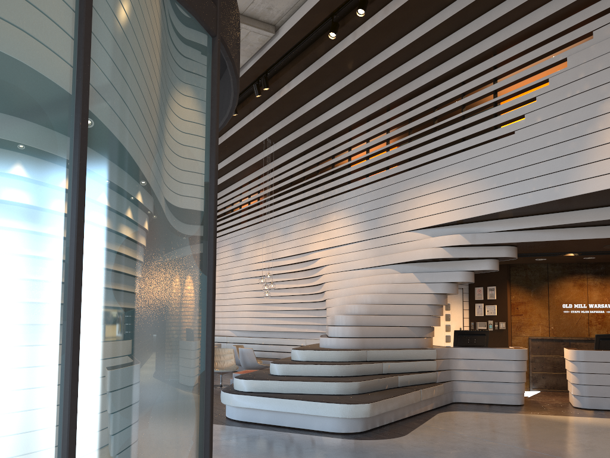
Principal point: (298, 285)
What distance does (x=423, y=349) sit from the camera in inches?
326

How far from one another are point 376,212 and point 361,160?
1301mm

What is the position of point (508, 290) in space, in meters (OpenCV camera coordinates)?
(4.24, 0.09, 10.63)

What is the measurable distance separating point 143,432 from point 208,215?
2.65ft

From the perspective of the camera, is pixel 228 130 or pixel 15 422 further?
pixel 228 130

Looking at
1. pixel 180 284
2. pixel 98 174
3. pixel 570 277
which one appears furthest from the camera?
pixel 570 277

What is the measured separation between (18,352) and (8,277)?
0.61 feet

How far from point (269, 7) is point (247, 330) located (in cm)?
838

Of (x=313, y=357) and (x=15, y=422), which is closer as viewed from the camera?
(x=15, y=422)

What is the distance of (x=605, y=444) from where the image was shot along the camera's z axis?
18.8 feet

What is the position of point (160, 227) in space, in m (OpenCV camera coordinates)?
(-0.44, -0.19, 1.68)

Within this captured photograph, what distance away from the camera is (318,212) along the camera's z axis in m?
11.4

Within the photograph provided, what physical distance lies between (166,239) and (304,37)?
8.20 m

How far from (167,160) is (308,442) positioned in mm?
4555

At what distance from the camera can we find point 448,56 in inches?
318

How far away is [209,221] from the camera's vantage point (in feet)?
6.44

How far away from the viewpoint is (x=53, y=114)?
1.38 metres

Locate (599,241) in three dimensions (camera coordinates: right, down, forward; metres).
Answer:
(4.39, -0.65, 7.67)

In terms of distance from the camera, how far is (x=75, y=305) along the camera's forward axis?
1378mm

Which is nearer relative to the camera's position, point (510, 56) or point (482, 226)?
point (510, 56)

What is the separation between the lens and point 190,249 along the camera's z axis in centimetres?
183

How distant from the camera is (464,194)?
7940mm

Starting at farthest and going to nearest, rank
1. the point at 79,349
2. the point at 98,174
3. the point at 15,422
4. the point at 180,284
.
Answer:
the point at 180,284
the point at 98,174
the point at 79,349
the point at 15,422
